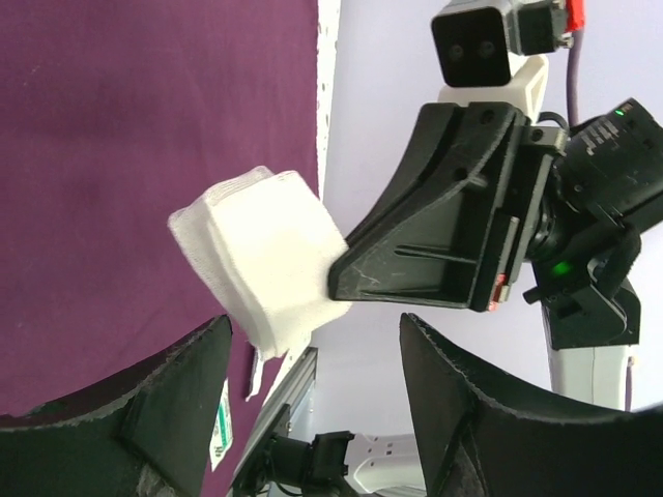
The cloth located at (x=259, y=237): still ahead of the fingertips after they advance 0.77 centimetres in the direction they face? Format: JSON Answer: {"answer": true}
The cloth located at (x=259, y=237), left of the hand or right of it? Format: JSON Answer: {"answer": "left"}
